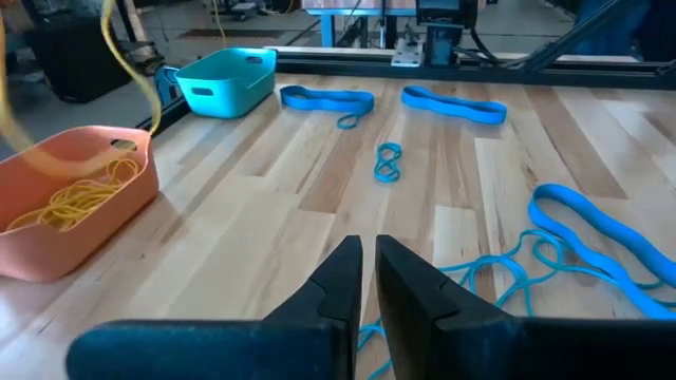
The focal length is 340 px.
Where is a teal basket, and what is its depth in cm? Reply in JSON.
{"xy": [226, 82], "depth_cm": 44.7}
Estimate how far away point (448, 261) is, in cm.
26.4
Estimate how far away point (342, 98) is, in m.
0.508
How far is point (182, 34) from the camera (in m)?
4.445
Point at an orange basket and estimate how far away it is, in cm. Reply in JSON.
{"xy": [43, 251], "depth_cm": 24.0}
